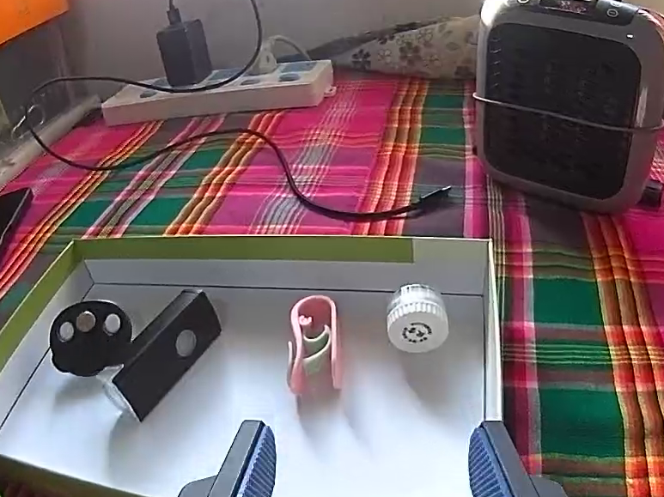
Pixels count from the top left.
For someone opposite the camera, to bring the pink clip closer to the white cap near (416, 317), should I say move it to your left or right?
left
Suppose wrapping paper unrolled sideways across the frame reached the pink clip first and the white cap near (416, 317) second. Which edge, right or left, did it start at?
left
